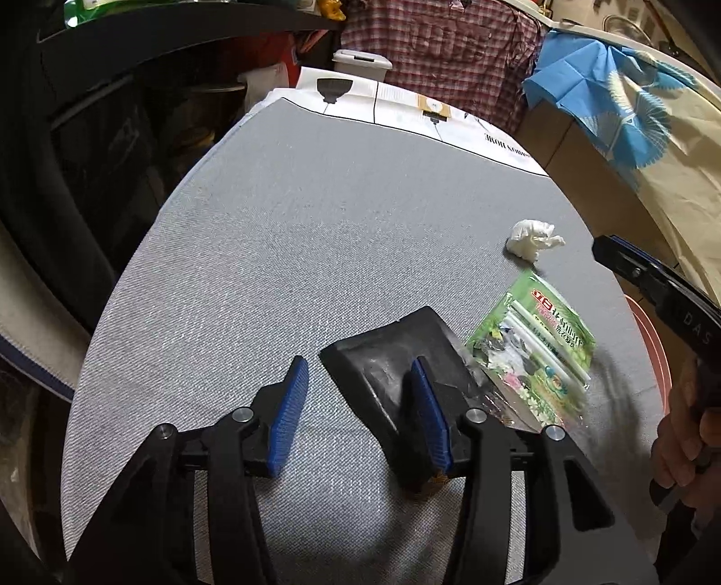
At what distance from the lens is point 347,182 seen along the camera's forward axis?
213 mm

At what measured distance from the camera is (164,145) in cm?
28.0

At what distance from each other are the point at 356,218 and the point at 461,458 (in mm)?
163

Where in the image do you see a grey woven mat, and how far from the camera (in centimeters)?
(316,252), 16.3 centimeters

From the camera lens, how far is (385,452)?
107 millimetres

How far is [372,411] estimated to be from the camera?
0.115 metres

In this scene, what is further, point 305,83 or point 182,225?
point 305,83

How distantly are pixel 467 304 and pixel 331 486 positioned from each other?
13.1cm

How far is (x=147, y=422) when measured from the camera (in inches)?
3.34

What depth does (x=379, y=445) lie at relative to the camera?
0.109 m

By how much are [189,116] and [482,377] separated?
0.550 m

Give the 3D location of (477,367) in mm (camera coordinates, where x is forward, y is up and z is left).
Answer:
(141, -41, -65)

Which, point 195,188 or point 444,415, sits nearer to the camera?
point 444,415

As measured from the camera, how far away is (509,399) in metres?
0.132

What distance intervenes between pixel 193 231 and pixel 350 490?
16.1 centimetres

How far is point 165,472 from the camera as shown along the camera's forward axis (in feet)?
0.152

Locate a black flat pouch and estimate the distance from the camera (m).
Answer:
(392, 356), 0.131 m

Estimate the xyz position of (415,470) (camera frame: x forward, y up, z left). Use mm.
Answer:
(100, -76, -23)

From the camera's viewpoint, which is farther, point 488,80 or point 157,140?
point 488,80
